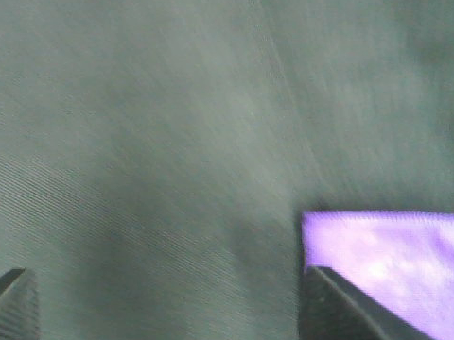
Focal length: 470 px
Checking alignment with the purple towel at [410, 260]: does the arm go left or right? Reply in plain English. To bring the tool in line with the purple towel at [410, 260], nudge it right.
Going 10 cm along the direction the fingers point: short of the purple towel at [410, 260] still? yes
